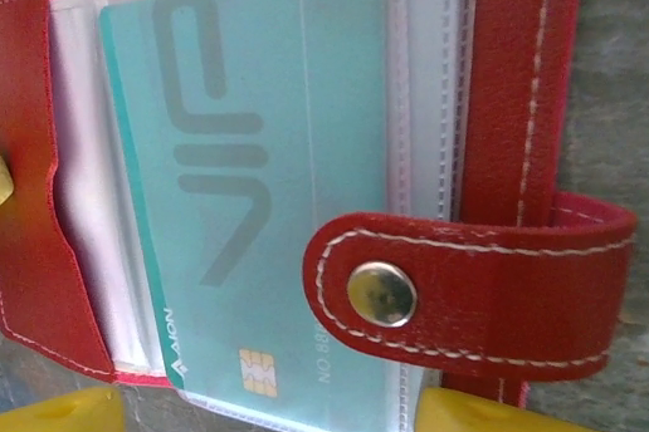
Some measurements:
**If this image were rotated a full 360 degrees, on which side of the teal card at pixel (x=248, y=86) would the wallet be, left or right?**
right

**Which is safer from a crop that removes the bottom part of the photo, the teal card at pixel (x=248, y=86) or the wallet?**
the teal card

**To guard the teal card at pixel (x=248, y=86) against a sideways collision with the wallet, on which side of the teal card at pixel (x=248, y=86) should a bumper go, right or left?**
right

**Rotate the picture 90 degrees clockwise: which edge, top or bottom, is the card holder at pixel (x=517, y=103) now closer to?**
bottom

